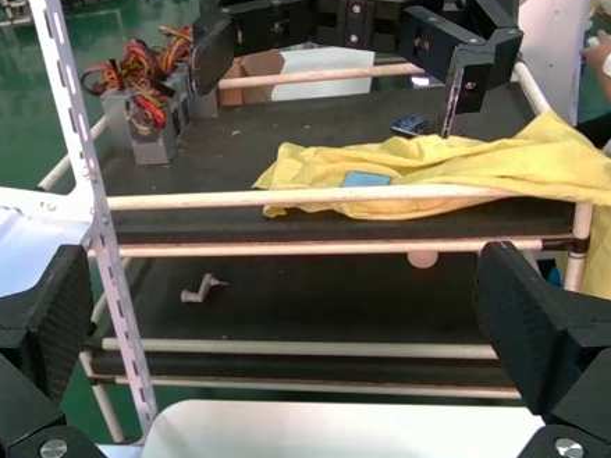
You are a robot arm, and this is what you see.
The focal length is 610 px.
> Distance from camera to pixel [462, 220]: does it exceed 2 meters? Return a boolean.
false
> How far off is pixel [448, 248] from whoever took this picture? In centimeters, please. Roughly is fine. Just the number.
114
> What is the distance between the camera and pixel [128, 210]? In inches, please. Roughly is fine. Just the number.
48
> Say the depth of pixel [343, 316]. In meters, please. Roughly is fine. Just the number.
1.50
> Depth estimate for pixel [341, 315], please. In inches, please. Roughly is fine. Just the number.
59
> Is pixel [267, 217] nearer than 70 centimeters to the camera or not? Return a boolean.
false
